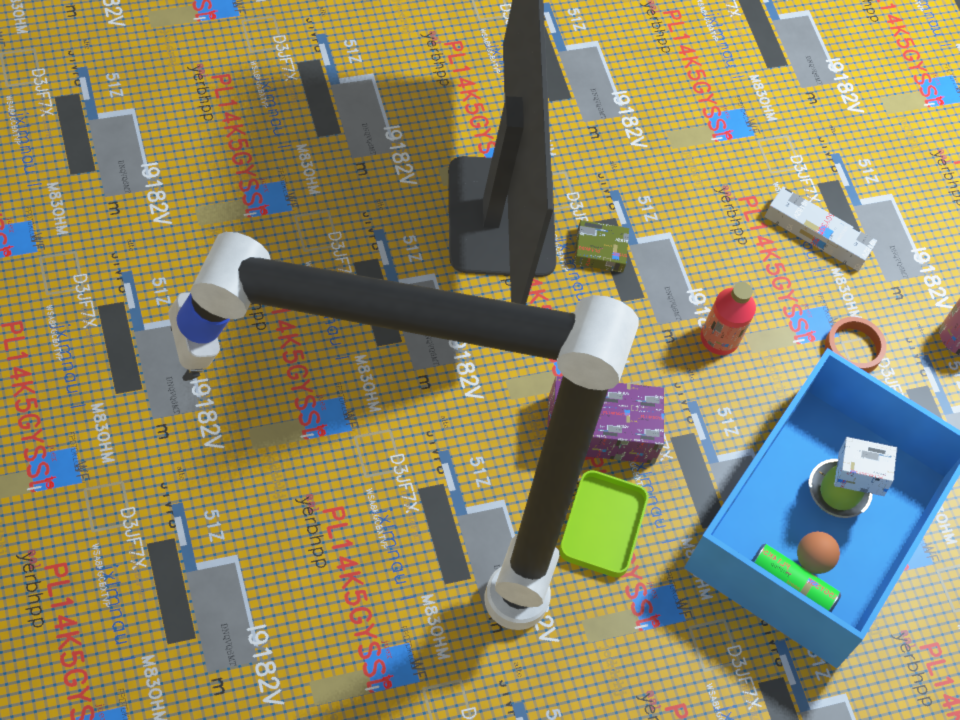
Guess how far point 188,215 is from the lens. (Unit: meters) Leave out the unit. 2.81
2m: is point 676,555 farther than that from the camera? yes
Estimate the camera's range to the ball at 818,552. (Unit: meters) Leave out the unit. 2.57
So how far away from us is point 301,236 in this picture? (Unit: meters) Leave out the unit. 2.81
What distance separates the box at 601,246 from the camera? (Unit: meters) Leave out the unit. 2.84
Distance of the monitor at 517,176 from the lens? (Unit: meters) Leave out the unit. 2.68
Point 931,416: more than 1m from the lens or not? yes
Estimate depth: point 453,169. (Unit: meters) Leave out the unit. 2.90
